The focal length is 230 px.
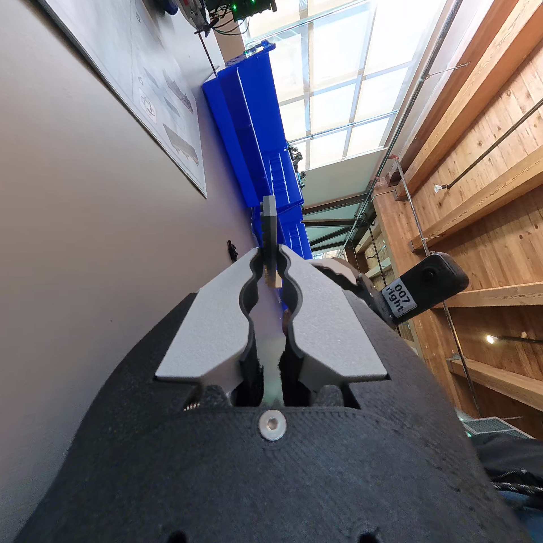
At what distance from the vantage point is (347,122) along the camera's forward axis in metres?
3.592

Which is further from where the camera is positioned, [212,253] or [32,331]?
[212,253]

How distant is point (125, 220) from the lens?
0.112 meters

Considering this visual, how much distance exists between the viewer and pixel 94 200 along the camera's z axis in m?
0.096

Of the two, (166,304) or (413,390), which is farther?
(166,304)

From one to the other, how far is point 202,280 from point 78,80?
0.408 ft

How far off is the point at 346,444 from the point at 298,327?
36mm

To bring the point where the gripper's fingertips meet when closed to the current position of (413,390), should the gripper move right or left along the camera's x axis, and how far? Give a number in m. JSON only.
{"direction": "right", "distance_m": 0.037}

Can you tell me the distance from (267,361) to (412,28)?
3.847 m

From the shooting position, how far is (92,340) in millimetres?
82

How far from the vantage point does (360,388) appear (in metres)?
0.061

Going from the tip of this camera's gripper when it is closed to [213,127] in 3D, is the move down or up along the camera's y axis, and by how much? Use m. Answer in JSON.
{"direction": "up", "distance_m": 0.182}

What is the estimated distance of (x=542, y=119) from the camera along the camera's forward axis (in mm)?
2270

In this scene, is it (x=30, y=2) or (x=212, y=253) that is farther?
(x=212, y=253)

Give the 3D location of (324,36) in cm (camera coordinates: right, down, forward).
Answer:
(56.3, -249.7, 241.9)

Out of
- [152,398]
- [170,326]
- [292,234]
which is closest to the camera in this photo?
[152,398]

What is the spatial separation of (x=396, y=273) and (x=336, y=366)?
5.395 metres

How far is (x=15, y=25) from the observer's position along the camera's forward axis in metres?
0.079

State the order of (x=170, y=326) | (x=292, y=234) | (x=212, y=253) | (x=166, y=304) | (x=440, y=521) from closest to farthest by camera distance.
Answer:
(x=440, y=521) → (x=170, y=326) → (x=166, y=304) → (x=212, y=253) → (x=292, y=234)

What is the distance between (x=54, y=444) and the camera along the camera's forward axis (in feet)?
0.214

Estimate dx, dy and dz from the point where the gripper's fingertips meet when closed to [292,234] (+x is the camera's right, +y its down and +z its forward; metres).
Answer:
(0.063, -0.098, 0.547)

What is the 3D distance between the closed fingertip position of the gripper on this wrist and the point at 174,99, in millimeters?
167

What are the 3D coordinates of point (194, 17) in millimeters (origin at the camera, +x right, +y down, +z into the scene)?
(-72, -237, 213)

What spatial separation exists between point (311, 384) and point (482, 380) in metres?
4.955

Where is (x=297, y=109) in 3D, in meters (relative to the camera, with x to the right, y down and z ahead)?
(0.358, -2.274, 3.189)

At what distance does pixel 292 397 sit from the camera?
12.79 inches

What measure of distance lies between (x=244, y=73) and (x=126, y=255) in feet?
1.861
